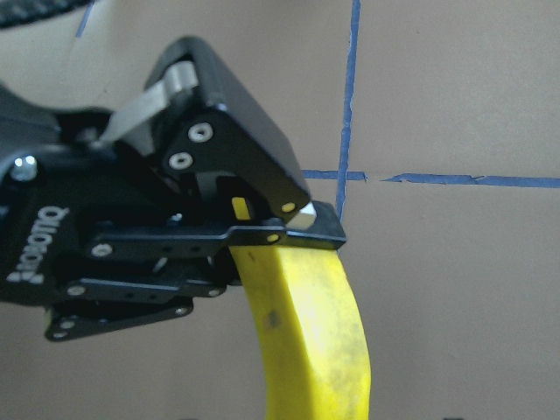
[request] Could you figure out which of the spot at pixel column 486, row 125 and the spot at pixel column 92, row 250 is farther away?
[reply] the spot at pixel column 486, row 125
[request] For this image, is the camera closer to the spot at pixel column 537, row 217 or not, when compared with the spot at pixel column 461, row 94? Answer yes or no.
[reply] yes
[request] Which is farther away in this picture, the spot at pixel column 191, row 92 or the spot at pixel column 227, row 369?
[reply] the spot at pixel column 227, row 369
